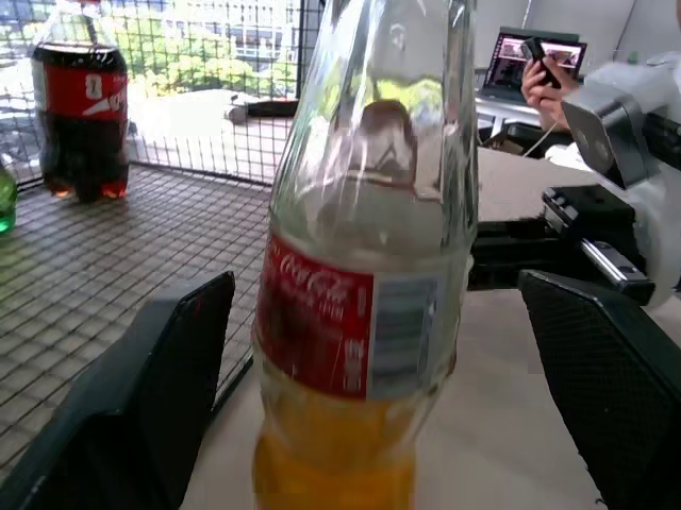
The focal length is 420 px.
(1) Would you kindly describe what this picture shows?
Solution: A clear bottle with a red label stands between two black gripper fingers, with a wire mesh rack, another bottle, part of a robot arm and a person holding a phone in the background.
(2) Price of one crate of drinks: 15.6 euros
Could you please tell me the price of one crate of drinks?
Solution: One crate of drinks costs 15.6 euros.
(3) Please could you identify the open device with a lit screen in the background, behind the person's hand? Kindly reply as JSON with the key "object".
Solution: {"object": "laptop"}
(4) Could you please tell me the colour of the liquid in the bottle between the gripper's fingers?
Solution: The liquid is orange-yellow.
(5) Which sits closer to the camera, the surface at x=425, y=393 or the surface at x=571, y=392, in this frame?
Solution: the surface at x=571, y=392
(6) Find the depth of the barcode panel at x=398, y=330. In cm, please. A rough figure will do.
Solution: 9 cm
